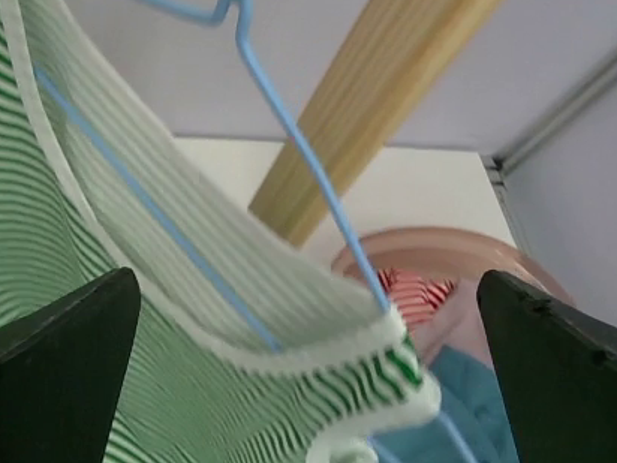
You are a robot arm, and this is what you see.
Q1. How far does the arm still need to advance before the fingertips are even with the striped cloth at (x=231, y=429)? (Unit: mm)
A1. 45

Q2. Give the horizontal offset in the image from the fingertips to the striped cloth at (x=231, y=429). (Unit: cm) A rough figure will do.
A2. 5 left

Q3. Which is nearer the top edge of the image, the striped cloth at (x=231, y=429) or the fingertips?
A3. the fingertips

